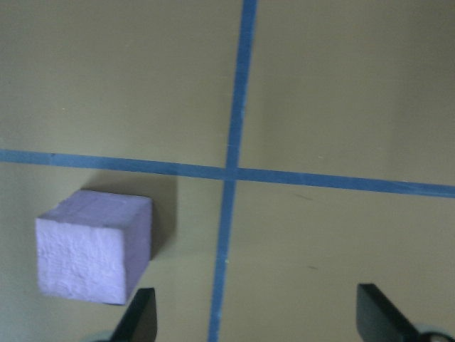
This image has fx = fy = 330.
Q1. Give me the range from the camera to the block @ [96, 246]. Tell me briefly.
A1. Roughly 0.204 m.

Q2. Do you know how wide the block @ [96, 246] is? Tell me briefly.
A2. Around 0.085 m across.

